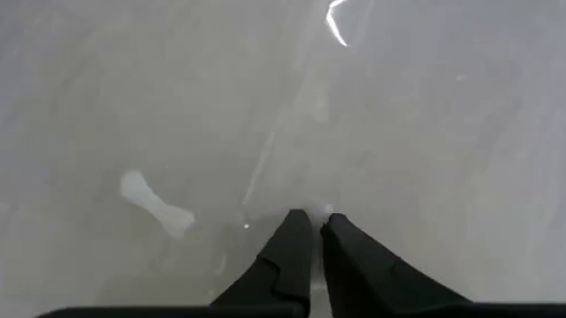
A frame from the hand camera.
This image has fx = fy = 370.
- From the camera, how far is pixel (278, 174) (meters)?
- Pixel (278, 174) is at a depth of 0.106 m.
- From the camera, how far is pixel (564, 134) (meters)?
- Pixel (564, 134) is at a depth of 0.112 m.
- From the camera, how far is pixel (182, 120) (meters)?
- Pixel (182, 120) is at a depth of 0.109 m.
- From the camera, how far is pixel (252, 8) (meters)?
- Pixel (252, 8) is at a depth of 0.118 m.
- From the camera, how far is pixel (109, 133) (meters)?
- Pixel (109, 133) is at a depth of 0.107 m.
